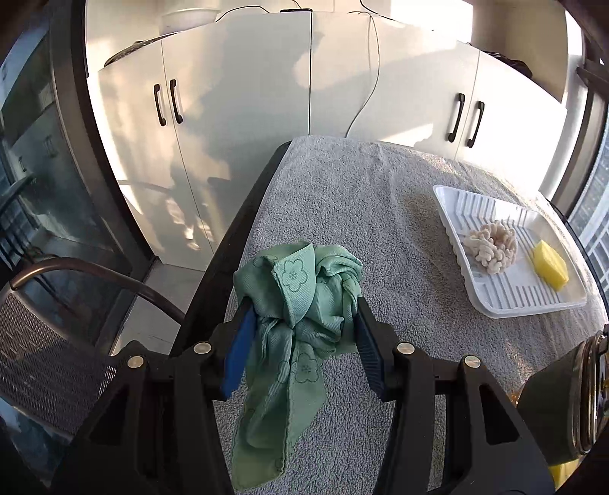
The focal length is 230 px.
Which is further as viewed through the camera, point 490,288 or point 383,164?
point 383,164

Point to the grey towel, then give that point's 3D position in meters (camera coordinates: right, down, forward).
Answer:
(361,213), at (0.071, -0.036, 0.275)

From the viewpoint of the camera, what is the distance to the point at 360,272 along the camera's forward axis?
12.2cm

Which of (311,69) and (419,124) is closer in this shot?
(311,69)

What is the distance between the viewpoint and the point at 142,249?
3.202 feet

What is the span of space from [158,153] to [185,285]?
65.6 centimetres

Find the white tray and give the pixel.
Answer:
[448,213]

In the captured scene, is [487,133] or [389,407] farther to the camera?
[487,133]

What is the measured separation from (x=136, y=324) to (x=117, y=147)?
2.533 feet

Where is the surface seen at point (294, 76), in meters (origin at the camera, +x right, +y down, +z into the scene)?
(-0.017, -0.369, 0.425)

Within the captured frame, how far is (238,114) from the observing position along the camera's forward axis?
0.507m

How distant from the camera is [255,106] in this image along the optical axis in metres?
0.488

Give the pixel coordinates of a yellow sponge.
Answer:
(549,264)

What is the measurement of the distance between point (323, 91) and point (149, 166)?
0.608 metres

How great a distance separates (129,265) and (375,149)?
1.144 meters

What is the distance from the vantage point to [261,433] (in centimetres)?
8.1

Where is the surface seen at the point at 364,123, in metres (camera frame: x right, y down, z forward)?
(0.144, -0.278, 0.485)

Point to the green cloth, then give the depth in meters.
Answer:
(296, 316), 0.102 meters

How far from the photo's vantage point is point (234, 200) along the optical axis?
2.343 feet

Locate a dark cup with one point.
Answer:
(560,415)

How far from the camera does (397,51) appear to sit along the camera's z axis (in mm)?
342

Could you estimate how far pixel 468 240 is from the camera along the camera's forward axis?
0.219 m
